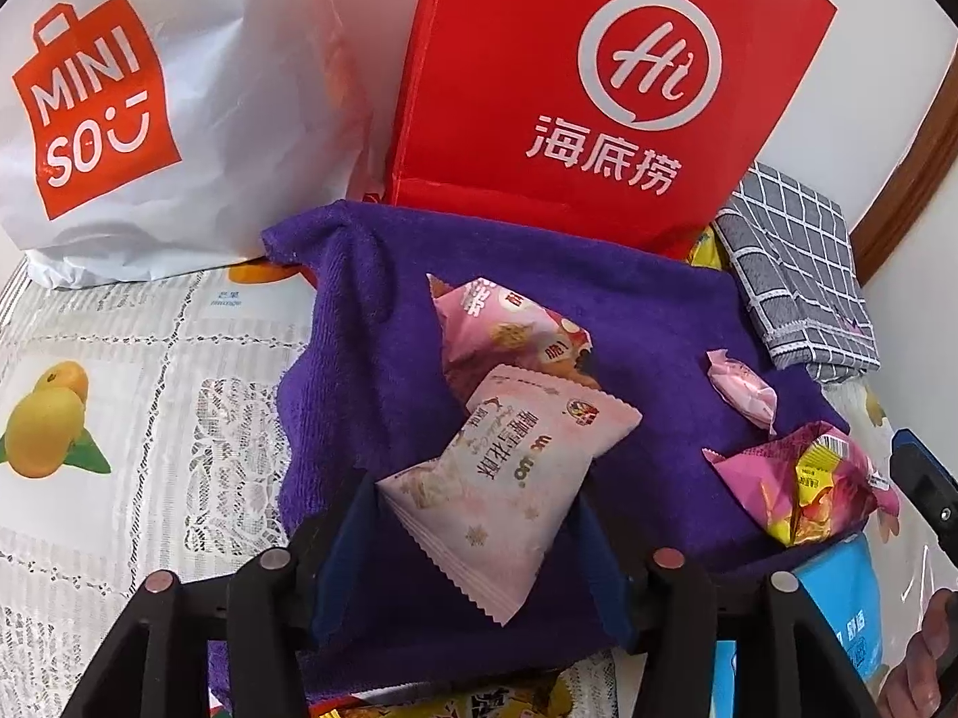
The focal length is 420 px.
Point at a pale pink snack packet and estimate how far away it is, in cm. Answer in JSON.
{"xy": [512, 493], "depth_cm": 10.3}
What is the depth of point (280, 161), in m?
0.16
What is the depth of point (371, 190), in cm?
25.1
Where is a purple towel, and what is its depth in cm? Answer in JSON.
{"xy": [370, 368], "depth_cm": 17.7}
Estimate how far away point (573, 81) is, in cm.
16.3
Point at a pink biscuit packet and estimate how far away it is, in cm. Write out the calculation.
Position in the image: (512, 325)
Endpoints: (442, 340), (580, 327)
Span in pixels = sqrt((580 - 442)^2 + (340 - 327)^2) = 139 px
True span ≈ 5.0 cm
Depth = focal length * true span / span in pixels = 420 * 5.0 / 139 = 15.1 cm
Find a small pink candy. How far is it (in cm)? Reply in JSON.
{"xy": [744, 388], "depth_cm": 22.0}
